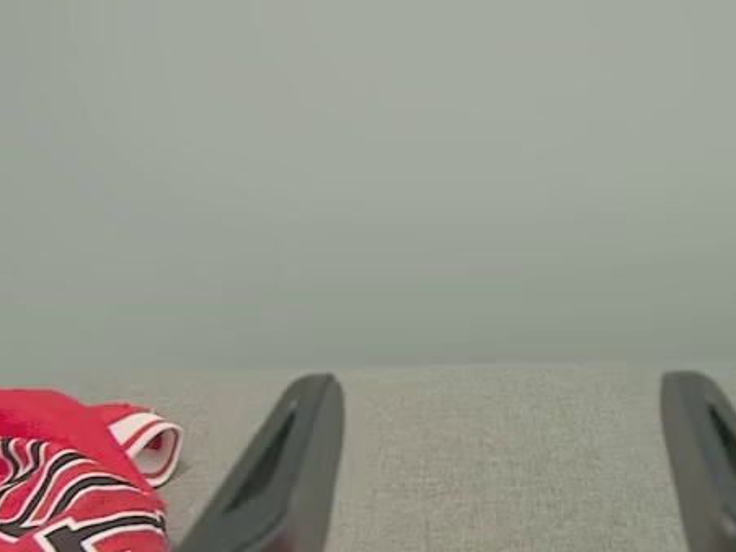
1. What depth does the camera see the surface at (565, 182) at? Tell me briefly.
Its depth is about 66.9 centimeters.
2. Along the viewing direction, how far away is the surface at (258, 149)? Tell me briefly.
The depth is 69.7 centimeters.
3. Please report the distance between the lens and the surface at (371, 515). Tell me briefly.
That's 32.1 centimeters.
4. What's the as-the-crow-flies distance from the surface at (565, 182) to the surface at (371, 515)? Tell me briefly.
Looks like 42.4 centimeters.
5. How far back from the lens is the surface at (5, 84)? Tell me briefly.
I'd estimate 70.5 centimeters.
